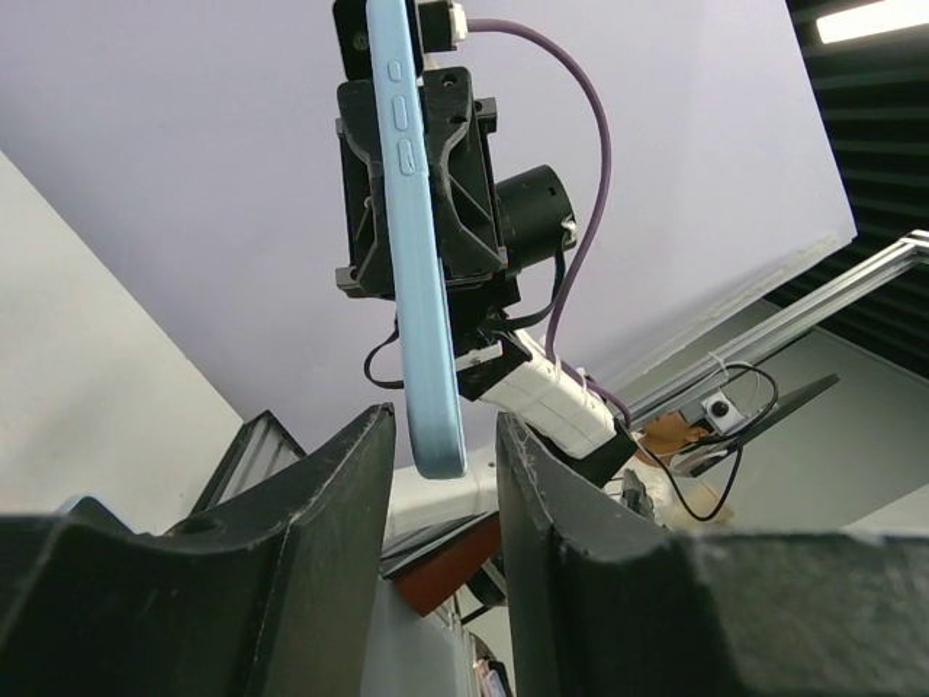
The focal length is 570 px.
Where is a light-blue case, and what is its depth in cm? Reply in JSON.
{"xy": [433, 413], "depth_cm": 14.7}
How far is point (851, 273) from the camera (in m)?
0.793
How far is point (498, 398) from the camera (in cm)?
45.1
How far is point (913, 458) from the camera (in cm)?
251.0
